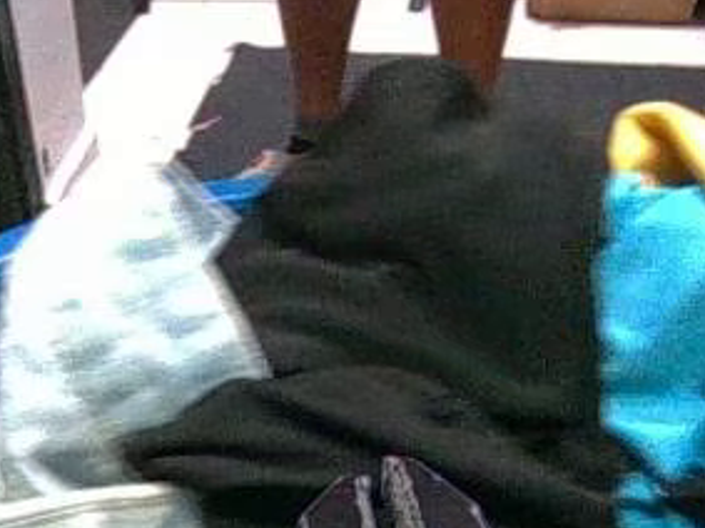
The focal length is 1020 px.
The camera sees the black garment located at (427, 280) at a depth of 259 mm.
Seen from the camera, the spot at (61, 56) lies at a depth of 1177 mm.
Subtracting the depth of the spot at (61, 327) from that of the spot at (634, 462) gives 43 mm.
The spot at (56, 484) sits 209 mm from the camera.
